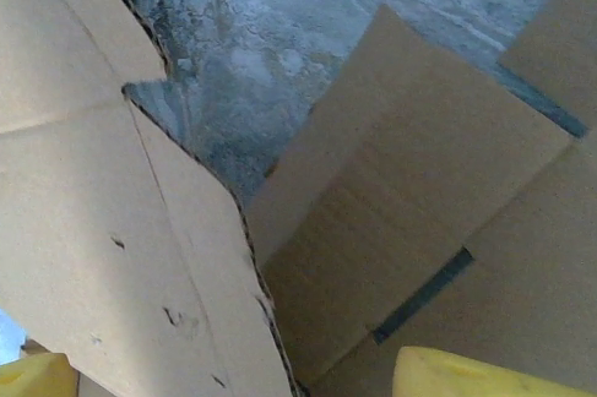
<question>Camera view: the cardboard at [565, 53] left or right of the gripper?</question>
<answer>right</answer>
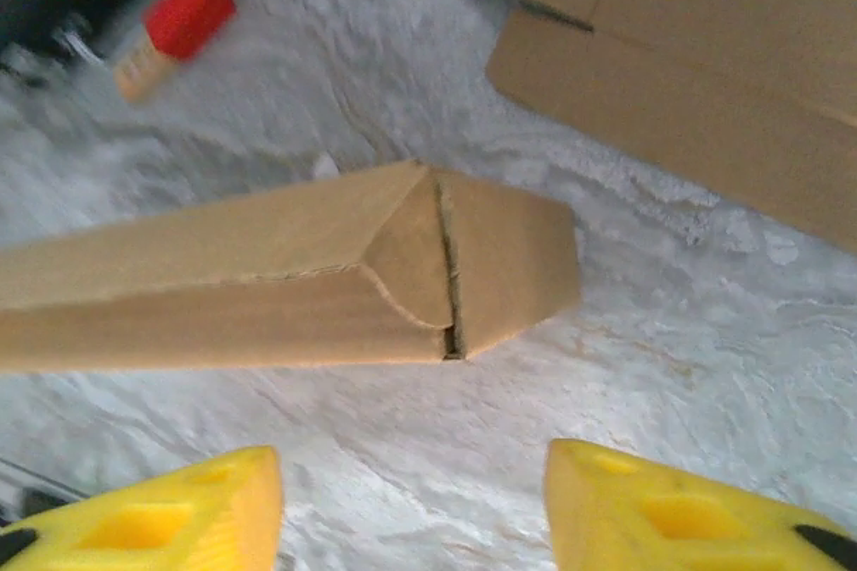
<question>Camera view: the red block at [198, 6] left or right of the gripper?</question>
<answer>left</answer>
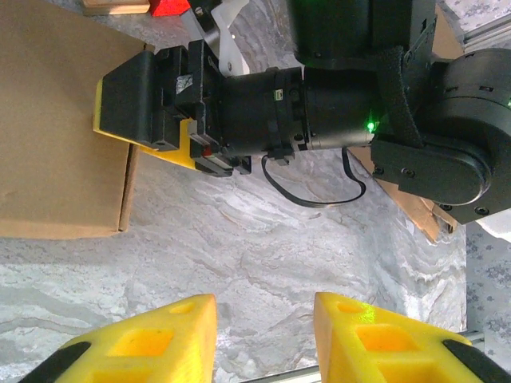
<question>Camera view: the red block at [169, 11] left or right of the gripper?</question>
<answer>left</answer>
